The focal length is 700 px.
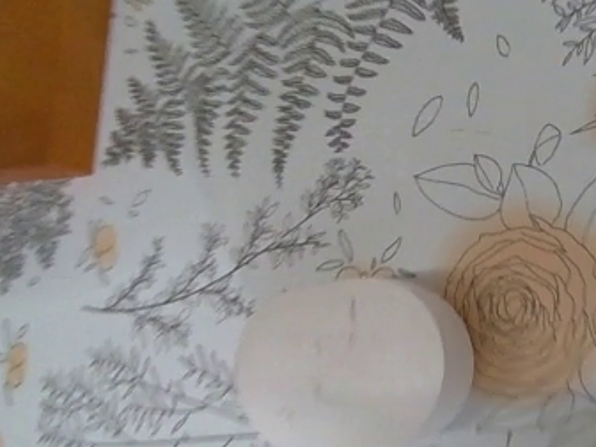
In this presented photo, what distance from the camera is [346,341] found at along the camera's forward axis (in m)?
0.159

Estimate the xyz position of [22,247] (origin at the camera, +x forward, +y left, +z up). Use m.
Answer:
(0.285, 0.106, -0.010)

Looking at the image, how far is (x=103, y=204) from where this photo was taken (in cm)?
25.9

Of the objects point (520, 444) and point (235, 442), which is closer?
point (520, 444)

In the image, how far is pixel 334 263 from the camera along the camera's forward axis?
7.70 inches

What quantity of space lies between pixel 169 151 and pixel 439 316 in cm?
12.6

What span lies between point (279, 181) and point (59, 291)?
0.105 meters

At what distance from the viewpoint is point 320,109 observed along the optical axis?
0.208m

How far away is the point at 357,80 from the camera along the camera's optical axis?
20.2cm

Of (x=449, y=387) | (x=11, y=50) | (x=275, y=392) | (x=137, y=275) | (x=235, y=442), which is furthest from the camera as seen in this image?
(x=11, y=50)

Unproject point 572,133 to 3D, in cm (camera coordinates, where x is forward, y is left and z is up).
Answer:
(16.1, -6.6, 2.2)

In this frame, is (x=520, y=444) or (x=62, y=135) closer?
(x=520, y=444)

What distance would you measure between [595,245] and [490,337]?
3.3 centimetres

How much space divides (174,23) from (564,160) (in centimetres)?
15.1

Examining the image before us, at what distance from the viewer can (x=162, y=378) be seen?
0.228 meters

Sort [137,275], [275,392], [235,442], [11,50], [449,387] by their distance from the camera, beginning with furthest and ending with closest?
[11,50] → [137,275] → [235,442] → [275,392] → [449,387]

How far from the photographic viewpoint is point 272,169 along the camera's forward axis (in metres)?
0.215

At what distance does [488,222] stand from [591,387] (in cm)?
4.7

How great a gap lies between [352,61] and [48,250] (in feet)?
0.467

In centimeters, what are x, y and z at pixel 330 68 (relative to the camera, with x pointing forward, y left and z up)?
(20.8, -1.0, 4.6)

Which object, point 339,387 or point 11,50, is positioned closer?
point 339,387

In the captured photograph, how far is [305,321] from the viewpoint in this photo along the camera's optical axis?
16.7 centimetres

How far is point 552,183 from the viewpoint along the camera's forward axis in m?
0.162
